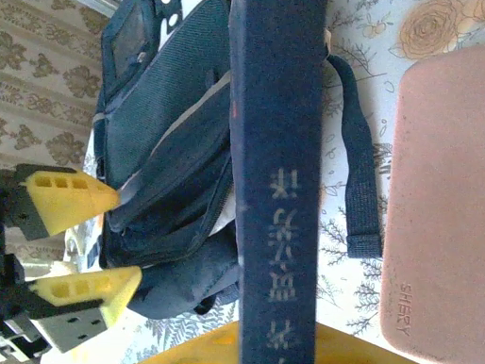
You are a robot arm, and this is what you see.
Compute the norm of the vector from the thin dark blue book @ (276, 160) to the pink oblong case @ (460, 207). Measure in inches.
Approximately 6.3 in.
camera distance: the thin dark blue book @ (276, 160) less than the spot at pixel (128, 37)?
Yes.
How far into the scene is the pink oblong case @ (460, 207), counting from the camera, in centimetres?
Roughly 17.1 cm from the viewpoint.
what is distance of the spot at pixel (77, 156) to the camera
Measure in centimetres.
About 76.4 cm.
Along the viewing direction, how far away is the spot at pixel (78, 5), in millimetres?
Depth: 769 mm.
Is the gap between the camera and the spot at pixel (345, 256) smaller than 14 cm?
No.
